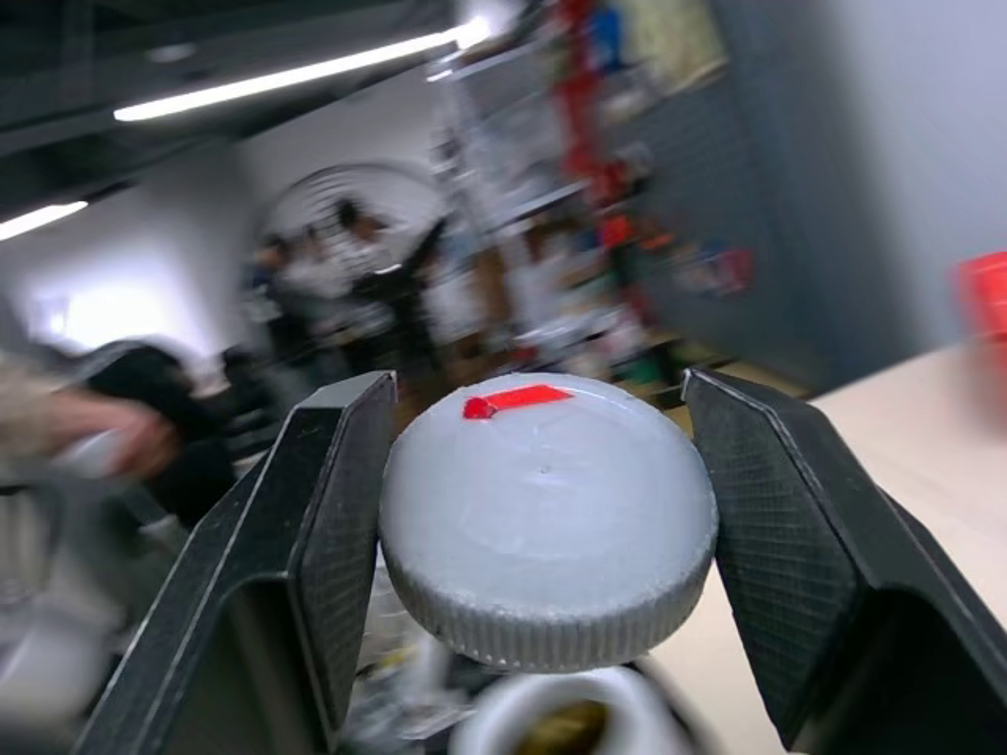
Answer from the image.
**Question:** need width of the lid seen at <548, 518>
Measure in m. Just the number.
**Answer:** 0.044

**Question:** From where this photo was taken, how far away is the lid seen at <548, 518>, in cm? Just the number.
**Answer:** 8.0

